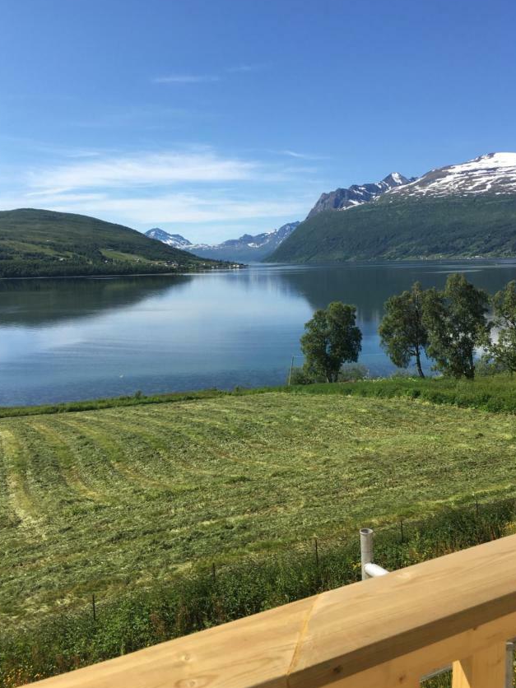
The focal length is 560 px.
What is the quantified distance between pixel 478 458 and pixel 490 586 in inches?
883

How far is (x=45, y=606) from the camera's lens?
40.1ft

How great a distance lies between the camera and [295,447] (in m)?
28.2

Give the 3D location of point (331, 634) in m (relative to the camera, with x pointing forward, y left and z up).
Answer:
(1.54, -0.20, -0.80)

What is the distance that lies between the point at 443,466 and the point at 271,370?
5151cm

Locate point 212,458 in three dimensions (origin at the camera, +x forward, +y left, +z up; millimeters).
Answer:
(26954, 2166, -5498)

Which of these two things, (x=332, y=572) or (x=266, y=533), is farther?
(x=266, y=533)

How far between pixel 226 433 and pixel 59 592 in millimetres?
18816

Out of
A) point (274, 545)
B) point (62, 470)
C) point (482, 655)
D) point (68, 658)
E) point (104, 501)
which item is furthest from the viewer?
point (62, 470)

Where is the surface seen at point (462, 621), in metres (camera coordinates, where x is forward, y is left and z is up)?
(1.67, -0.60, -0.82)

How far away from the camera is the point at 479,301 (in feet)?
173

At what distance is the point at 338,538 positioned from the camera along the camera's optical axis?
48.0 ft

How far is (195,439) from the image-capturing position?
99.9 ft

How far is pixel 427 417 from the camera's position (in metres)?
33.3

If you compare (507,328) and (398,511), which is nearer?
(398,511)

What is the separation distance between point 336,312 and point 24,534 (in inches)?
1872

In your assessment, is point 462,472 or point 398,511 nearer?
point 398,511

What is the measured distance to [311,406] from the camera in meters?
38.8

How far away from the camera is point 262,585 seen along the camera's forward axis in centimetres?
1045

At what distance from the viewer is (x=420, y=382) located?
41213mm

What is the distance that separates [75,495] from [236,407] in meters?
18.9

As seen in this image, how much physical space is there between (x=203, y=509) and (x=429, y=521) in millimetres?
7688

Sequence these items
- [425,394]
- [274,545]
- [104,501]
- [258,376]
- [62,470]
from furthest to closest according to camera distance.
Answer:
[258,376]
[425,394]
[62,470]
[104,501]
[274,545]
